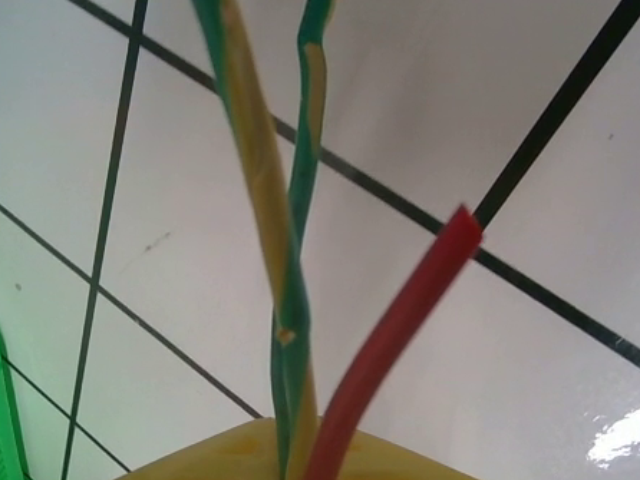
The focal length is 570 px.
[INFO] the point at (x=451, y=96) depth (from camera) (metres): 0.12
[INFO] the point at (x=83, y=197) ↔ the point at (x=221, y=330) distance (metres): 0.07
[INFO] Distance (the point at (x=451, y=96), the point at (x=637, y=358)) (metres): 0.07
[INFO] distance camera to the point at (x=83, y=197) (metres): 0.19
